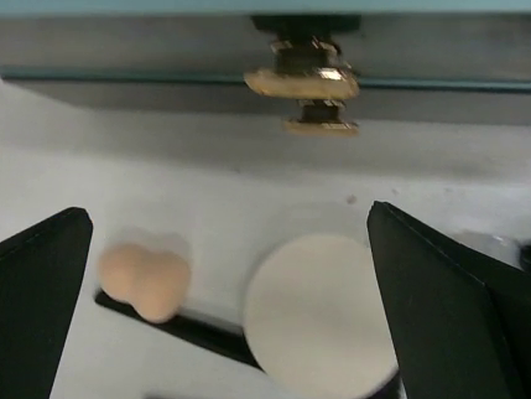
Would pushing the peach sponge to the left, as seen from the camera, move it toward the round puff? No.
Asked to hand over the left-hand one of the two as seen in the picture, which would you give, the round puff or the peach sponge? The peach sponge.
